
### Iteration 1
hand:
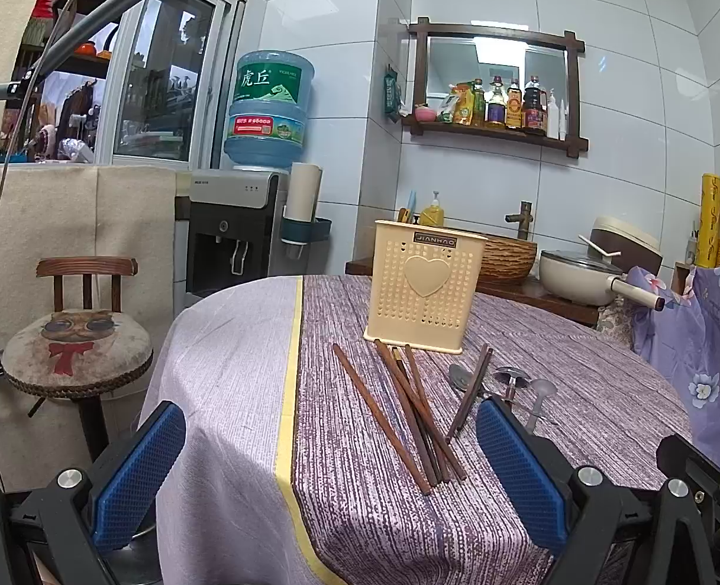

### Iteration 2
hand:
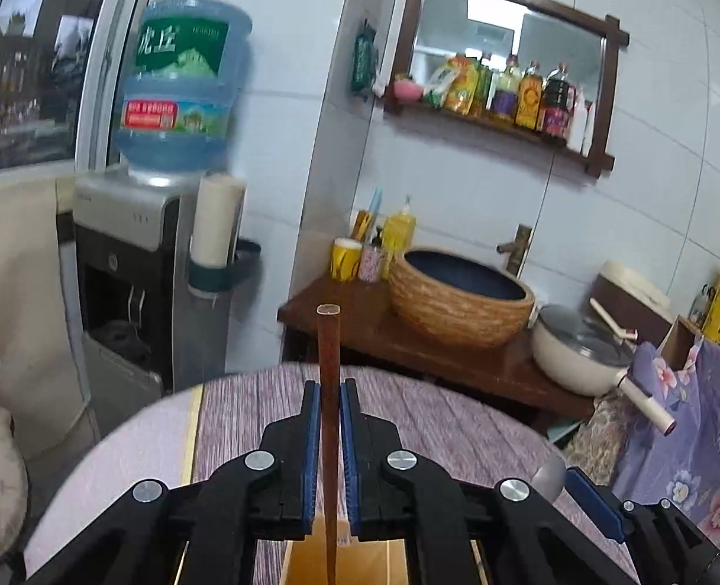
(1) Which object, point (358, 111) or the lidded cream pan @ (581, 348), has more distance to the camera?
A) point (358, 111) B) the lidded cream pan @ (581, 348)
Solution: A
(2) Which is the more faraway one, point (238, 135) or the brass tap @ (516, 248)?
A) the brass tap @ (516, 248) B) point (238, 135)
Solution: A
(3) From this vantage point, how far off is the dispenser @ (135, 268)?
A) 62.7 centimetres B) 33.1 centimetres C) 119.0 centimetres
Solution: A
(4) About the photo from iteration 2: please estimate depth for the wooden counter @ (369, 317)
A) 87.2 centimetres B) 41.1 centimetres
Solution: A
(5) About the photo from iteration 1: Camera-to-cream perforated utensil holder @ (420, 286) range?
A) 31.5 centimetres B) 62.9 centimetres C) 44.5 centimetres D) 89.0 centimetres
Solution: C
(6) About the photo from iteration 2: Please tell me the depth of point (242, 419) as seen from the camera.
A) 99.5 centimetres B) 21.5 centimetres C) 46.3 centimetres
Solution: C
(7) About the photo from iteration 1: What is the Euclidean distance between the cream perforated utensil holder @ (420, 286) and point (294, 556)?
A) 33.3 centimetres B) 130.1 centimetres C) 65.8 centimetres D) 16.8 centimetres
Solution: A
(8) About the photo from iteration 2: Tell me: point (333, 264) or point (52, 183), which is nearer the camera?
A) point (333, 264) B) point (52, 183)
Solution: B
